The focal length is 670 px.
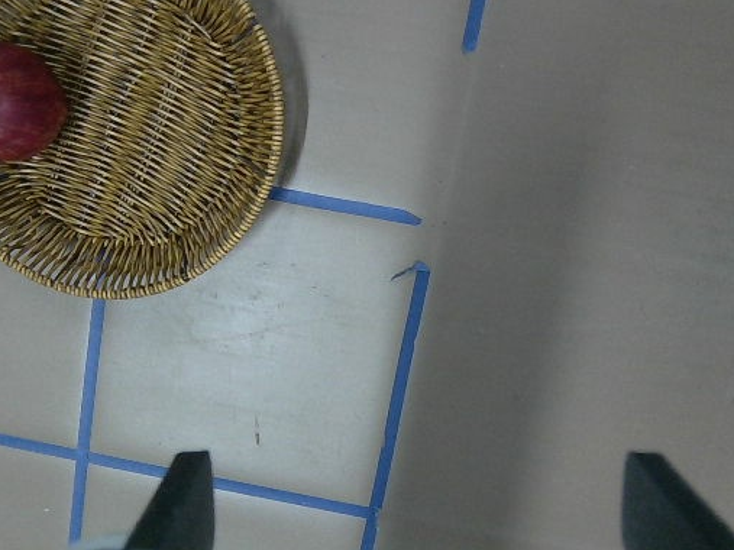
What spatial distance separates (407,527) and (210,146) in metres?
0.330

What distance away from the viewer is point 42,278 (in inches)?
18.30

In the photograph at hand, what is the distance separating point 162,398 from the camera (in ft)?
1.716

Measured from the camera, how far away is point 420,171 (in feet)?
1.570

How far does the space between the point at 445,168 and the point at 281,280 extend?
0.145 metres

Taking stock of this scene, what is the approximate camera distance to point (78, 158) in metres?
0.479

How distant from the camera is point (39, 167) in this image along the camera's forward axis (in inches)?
18.92

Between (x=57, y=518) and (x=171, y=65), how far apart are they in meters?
0.376

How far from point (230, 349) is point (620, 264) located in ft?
0.964

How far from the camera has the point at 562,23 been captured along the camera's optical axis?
45.4cm

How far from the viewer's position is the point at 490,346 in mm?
504

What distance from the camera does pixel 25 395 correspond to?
0.528m

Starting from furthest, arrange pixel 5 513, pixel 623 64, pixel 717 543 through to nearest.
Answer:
pixel 5 513 > pixel 623 64 > pixel 717 543

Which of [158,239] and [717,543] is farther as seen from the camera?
[158,239]

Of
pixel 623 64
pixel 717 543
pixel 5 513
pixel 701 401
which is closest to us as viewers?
pixel 717 543

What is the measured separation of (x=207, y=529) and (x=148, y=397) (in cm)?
40.5

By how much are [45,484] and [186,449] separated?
12.3 centimetres

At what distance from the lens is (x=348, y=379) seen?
0.514m

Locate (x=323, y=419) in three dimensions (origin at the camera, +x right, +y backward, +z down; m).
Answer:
(-0.034, -0.521, 0.111)

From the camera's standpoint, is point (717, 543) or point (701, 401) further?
point (701, 401)

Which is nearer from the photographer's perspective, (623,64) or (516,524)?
(623,64)

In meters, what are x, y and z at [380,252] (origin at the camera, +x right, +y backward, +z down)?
(0.009, -0.492, -0.017)

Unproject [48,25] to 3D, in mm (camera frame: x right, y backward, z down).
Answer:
(-223, -458, -175)
